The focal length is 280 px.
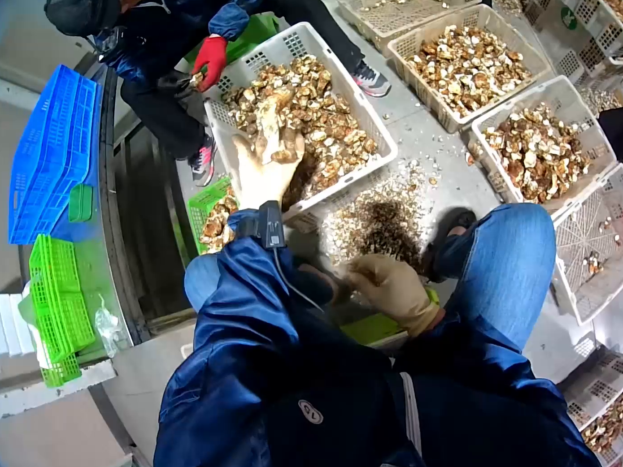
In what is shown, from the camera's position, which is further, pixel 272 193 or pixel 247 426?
pixel 272 193

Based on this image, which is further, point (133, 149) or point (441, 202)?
point (133, 149)

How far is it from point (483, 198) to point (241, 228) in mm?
712

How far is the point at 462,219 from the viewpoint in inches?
27.60

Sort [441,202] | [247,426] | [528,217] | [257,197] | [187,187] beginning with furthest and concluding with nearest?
[187,187] → [441,202] → [257,197] → [528,217] → [247,426]

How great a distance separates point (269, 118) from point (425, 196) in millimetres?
564

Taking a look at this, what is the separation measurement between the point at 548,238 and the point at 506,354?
0.562ft

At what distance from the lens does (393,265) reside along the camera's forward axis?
377 millimetres

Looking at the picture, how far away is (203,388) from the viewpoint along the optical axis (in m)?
0.209

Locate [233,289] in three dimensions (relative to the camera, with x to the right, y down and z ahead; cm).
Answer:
(-10.7, 7.5, 36.1)

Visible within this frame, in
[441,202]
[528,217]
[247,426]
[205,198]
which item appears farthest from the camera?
[205,198]

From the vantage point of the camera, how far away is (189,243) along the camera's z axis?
36.01 inches

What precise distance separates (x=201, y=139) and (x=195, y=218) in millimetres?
282

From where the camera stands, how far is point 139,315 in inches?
20.62

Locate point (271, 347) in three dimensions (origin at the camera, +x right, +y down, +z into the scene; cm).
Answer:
(-5.0, 13.6, 30.9)

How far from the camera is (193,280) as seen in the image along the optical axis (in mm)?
458

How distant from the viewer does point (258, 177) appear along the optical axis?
43.2 centimetres

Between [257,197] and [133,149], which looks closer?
[257,197]

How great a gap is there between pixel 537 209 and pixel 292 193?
49.2 cm

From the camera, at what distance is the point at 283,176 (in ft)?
1.506

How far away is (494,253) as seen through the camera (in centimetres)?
32.4

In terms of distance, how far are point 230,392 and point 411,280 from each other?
277mm

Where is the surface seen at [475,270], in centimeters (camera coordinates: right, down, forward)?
(24.0, 5.6, 35.4)
